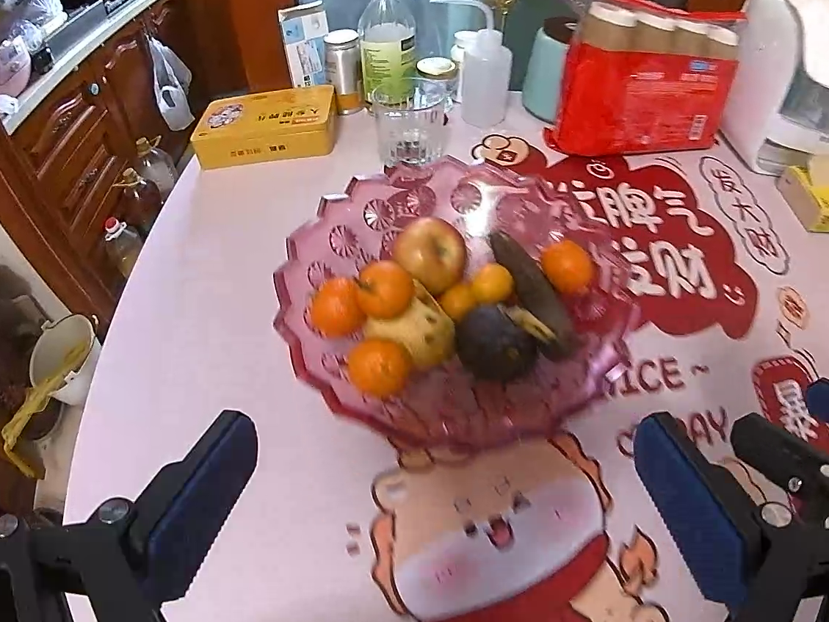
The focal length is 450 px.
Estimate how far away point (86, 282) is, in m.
0.992
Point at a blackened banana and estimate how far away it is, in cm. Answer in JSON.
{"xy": [528, 290], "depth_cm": 35.3}
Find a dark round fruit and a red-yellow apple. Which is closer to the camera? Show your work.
Dark round fruit: pixel (496, 341), depth ≈ 30.2 cm
Red-yellow apple: pixel (430, 244), depth ≈ 35.9 cm
Comparison: 30.2 < 35.9
Closer: dark round fruit
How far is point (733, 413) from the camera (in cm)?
33.5
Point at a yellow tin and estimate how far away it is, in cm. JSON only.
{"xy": [265, 126], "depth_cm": 49.0}
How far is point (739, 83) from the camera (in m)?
0.516
